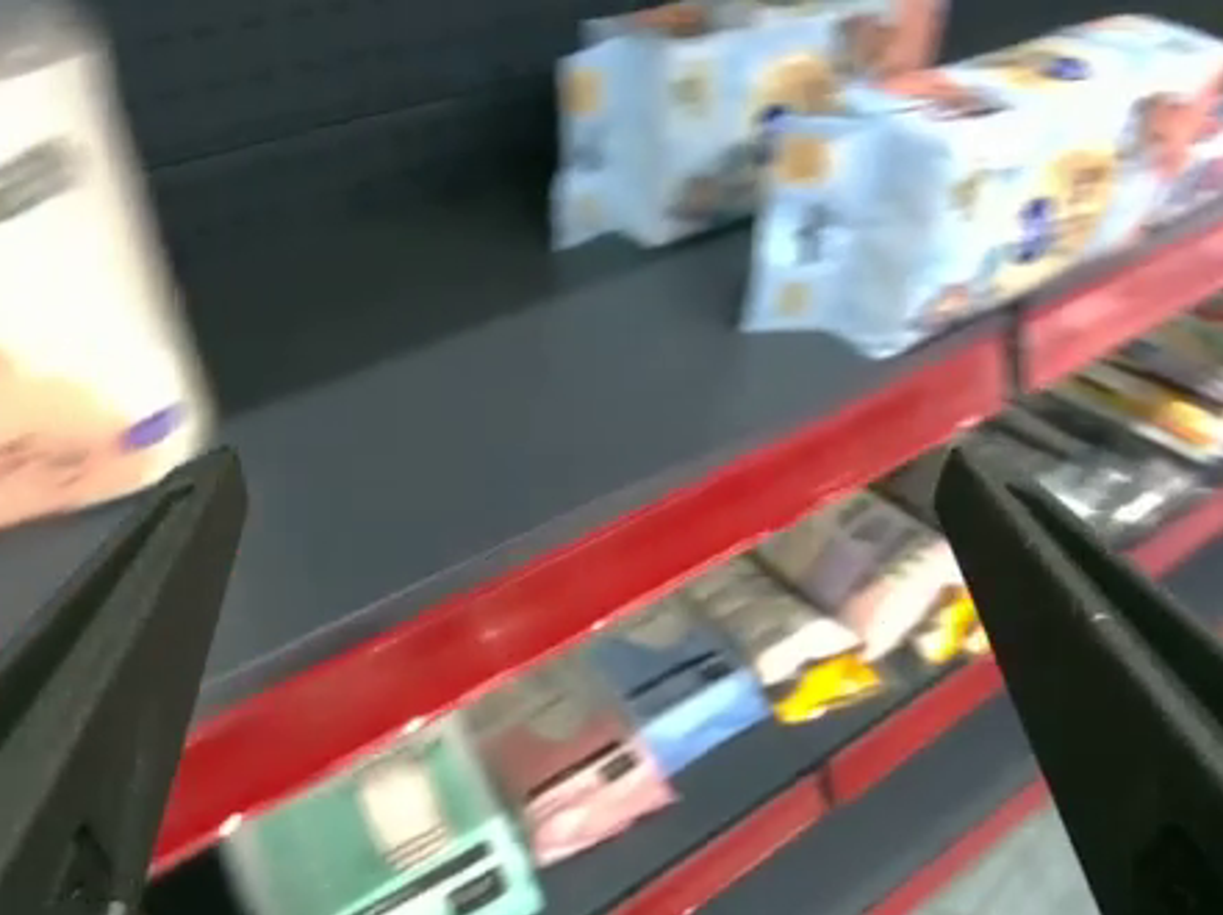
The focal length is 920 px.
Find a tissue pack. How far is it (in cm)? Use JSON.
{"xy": [983, 167], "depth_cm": 35.8}
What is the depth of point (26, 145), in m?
0.281
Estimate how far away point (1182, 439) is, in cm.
97.5
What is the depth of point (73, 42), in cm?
28.6
